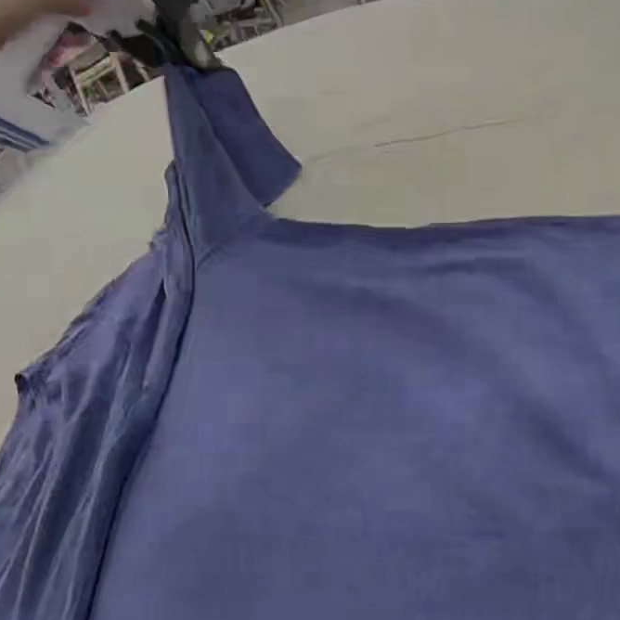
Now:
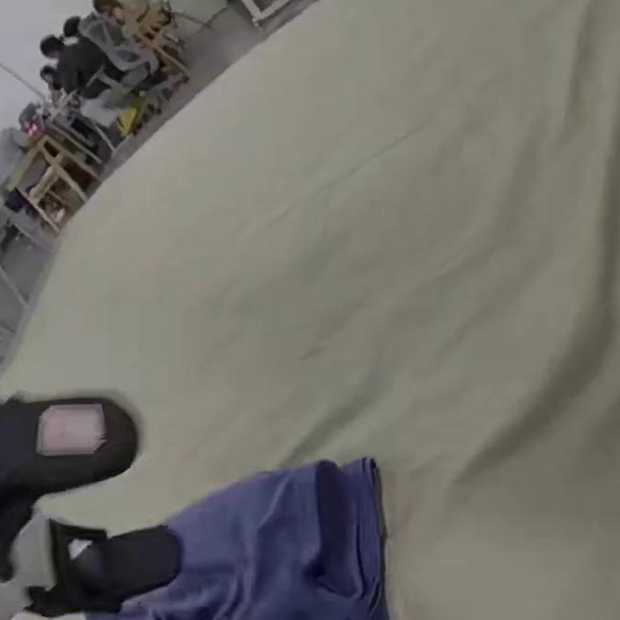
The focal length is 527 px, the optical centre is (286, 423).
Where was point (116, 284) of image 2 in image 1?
[122, 171]
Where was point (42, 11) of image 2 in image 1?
out of view
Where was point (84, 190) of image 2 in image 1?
[129, 87]
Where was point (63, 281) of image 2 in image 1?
[71, 156]
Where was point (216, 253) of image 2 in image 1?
hidden
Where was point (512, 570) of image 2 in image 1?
out of view
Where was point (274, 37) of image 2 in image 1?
out of view
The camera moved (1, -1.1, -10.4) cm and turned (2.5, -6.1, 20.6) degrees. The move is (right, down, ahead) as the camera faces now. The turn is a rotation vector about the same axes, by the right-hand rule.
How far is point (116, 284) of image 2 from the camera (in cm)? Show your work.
In image 1: (122, 171)
Lens distortion: too large to triangulate
Depth ≈ 89.0 cm
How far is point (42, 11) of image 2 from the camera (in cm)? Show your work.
In image 1: out of view, so can't triangulate
Depth ≈ 499.6 cm
